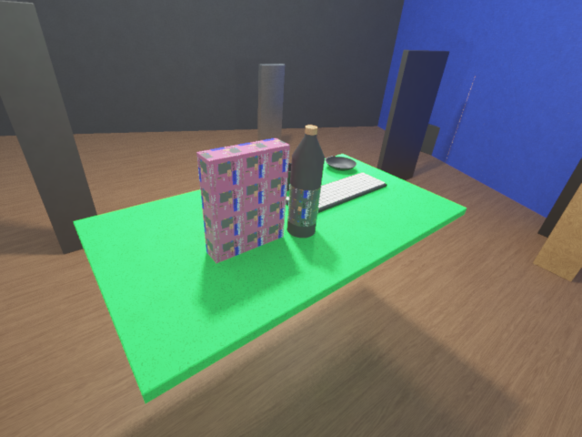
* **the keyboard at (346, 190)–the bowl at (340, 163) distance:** 297 mm
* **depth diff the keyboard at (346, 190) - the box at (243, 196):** 412 mm
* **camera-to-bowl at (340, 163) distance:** 1421 mm
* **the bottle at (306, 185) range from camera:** 827 mm
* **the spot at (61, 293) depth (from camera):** 1701 mm
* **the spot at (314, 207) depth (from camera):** 872 mm
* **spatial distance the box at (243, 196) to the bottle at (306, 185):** 174 mm
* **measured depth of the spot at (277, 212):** 854 mm
